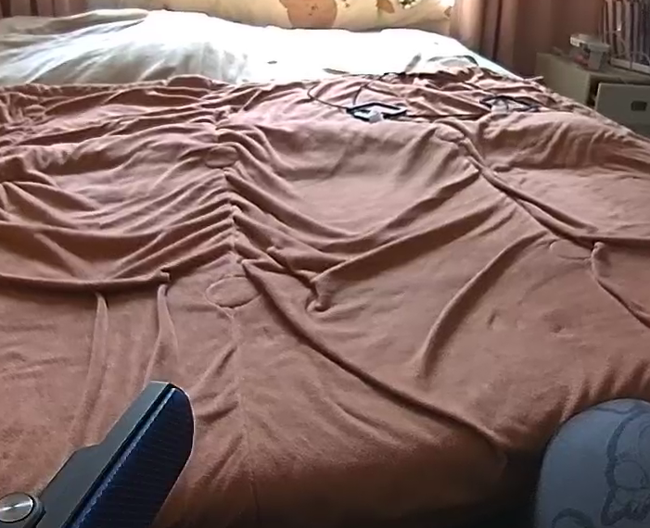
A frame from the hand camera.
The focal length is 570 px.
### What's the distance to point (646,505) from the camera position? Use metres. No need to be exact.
About 0.27 metres from the camera.

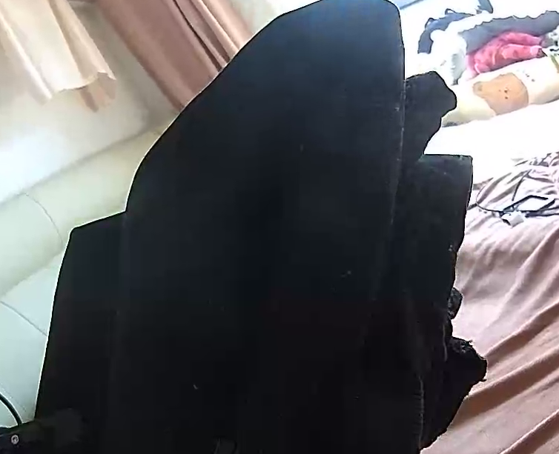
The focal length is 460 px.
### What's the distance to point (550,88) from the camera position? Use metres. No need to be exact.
About 1.27 metres from the camera.

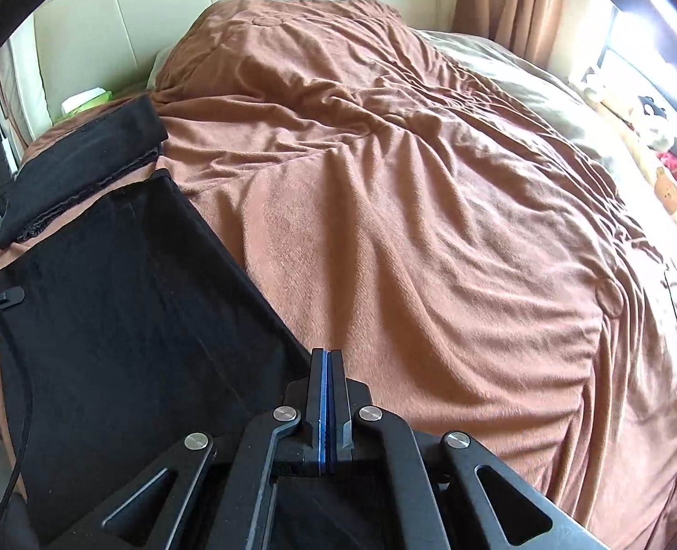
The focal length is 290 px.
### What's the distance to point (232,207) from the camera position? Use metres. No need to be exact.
About 0.21 metres from the camera.

